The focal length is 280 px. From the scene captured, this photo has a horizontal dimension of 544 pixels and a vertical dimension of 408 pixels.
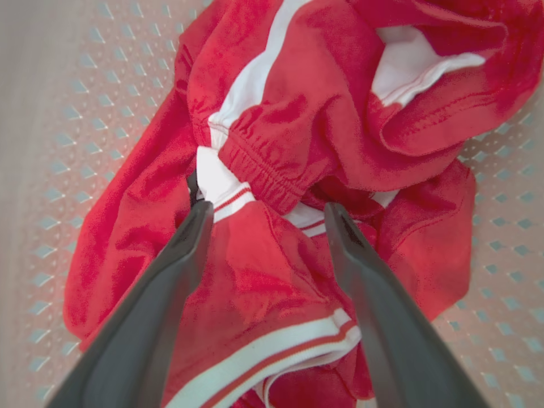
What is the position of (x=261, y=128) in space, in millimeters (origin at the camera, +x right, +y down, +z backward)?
(-5, -35, -129)

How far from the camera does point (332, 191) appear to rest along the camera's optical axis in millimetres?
160

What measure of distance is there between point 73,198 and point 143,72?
0.248 ft

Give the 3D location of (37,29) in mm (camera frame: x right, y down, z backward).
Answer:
(-86, -64, -92)

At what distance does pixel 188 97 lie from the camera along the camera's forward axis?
150mm

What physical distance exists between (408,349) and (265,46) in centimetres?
14.2

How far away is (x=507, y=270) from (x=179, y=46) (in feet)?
0.72

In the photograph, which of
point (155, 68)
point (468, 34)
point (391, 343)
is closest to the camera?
point (391, 343)

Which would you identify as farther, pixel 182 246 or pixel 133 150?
pixel 133 150

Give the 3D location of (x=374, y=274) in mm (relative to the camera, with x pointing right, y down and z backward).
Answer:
(27, 19, -76)

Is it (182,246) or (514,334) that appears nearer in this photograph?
(182,246)

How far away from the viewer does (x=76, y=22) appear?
4.13 inches

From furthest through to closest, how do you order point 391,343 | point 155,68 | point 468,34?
point 155,68, point 468,34, point 391,343

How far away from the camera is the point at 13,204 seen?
9.7cm

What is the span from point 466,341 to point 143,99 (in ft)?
0.75

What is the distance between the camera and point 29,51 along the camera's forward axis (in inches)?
3.62

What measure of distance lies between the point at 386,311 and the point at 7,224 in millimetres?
130

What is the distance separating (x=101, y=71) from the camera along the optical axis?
0.399 feet

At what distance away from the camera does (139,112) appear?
0.15 m

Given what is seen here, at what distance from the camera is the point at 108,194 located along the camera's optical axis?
0.446 ft

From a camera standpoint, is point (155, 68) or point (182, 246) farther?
point (155, 68)

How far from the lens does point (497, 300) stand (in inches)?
5.75

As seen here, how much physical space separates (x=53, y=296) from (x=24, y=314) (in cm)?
1.3
